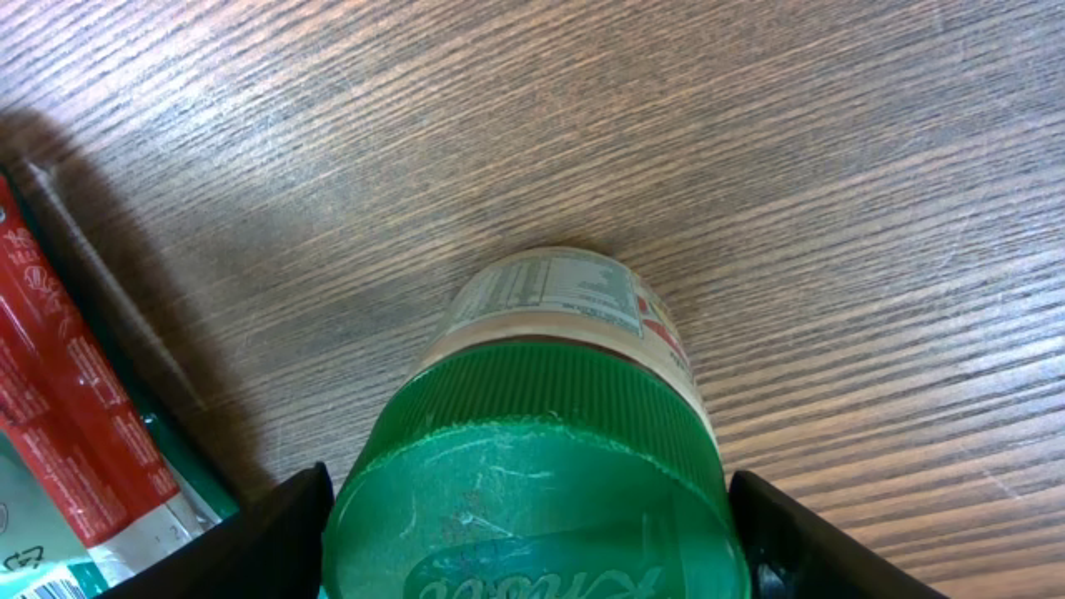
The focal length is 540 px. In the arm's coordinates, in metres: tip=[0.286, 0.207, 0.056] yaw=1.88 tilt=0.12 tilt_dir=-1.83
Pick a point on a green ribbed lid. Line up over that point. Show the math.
Green ribbed lid: at (589, 416)
Going straight down, the gripper lands at: (526, 496)
Error right in the image ~ 0.010 m
Error up in the image ~ 0.026 m
Image right, in the arm's axes = (cos(yaw), sin(yaw)) = (cos(1.88), sin(1.88)) = (-0.304, 0.953)
Image up, in the arm's axes = (-sin(yaw), cos(yaw)) = (-0.953, -0.304)
Move = error right * image right + error up * image up = 0.010 * (-0.304, 0.953) + 0.026 * (-0.953, -0.304) = (-0.028, 0.002) m
New position = tip + move = (0.286, 0.207) + (-0.028, 0.002) = (0.258, 0.209) m
Distance to move = sqrt((-0.028)**2 + 0.002**2) = 0.028 m
Lined up before moving (within 0.02 m)? 0.028 >= 0.02, so no
